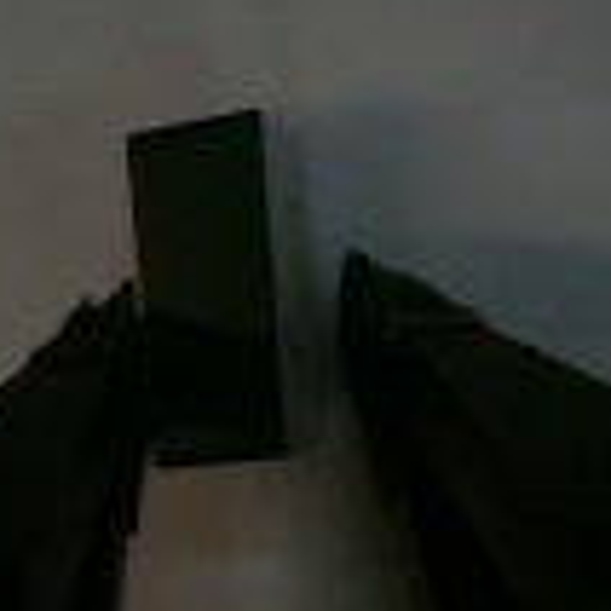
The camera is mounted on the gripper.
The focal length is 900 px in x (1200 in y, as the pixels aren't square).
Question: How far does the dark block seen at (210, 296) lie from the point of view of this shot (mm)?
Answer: 122

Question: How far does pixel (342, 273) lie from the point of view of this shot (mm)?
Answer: 151

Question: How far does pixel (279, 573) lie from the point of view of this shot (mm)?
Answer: 158

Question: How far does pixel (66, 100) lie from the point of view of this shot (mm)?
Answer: 161

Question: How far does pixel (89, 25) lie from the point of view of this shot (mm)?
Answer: 160

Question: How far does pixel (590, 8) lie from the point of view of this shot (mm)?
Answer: 147

